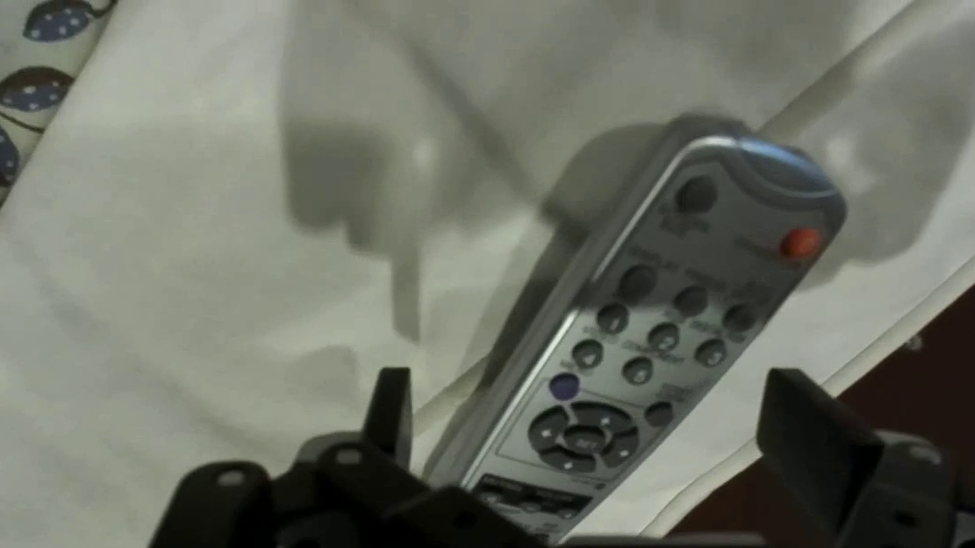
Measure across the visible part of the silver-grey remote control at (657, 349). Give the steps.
Actual size ≈ 4.6 cm
Endpoints: (562, 276), (710, 389)
Size in pixels = sqrt((710 - 562)^2 + (389 - 276)^2) = 186 px
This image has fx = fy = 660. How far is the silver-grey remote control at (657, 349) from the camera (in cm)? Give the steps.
Distance from the camera = focal length * actual size / size in pixels = 660 * 4.6 / 186 = 16.3 cm
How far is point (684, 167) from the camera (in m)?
0.132
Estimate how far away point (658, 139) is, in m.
0.155
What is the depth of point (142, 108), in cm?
17.7
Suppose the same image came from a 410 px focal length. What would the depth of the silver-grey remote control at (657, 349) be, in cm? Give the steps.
Distance from the camera = focal length * actual size / size in pixels = 410 * 4.6 / 186 = 10.1 cm
